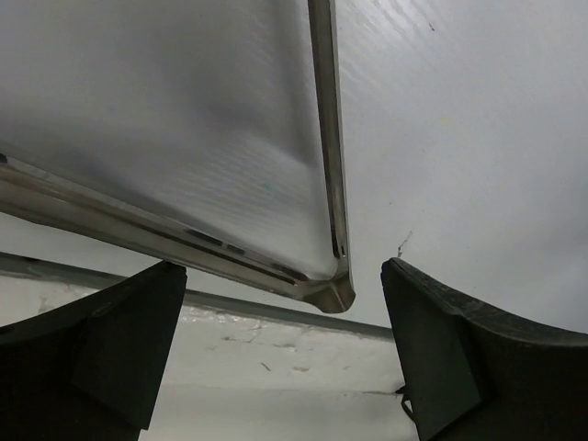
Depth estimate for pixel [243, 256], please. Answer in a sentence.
The distance between the lens and pixel [243, 256] is 18.2 centimetres.

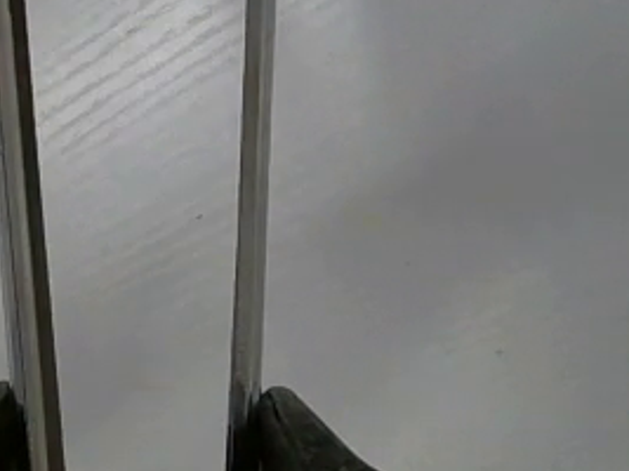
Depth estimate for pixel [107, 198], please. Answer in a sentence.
The distance between the lens and pixel [107, 198] is 24.7 centimetres.

